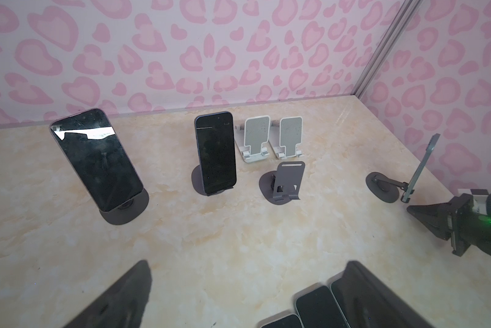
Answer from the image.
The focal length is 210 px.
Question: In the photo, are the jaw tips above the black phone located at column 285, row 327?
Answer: Yes.

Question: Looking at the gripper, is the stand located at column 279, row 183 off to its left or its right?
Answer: Right, that's it.

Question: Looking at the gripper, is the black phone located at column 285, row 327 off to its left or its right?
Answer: Right, that's it.

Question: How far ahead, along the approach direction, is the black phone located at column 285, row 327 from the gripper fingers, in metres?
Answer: About 0.110 metres, forward only.

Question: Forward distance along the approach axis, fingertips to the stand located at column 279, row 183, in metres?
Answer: Still 0.286 metres.

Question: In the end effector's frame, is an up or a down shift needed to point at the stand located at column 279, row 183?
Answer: The gripper should go down.

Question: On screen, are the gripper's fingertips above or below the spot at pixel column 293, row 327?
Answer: The gripper's fingertips appear above the spot at pixel column 293, row 327 in the image.

